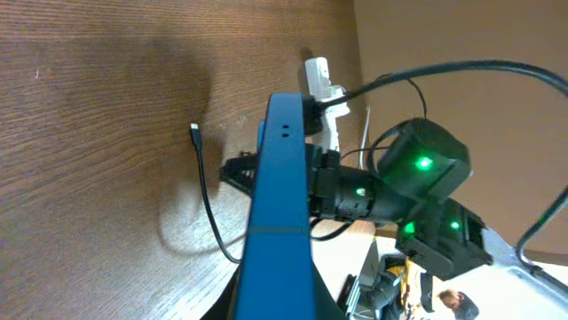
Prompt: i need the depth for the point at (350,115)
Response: 77.2 cm or so.

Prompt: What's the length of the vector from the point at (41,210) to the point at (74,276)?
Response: roughly 5.5 cm

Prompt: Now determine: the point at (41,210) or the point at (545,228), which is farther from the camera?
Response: The point at (545,228) lies farther out.

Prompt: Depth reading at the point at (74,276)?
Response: 21.0 cm, roughly.

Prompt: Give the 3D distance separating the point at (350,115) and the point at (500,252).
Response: Roughly 52.3 cm.

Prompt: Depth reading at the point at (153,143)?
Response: I'd say 26.9 cm.

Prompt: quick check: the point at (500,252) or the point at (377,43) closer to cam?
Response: Closer: the point at (500,252)

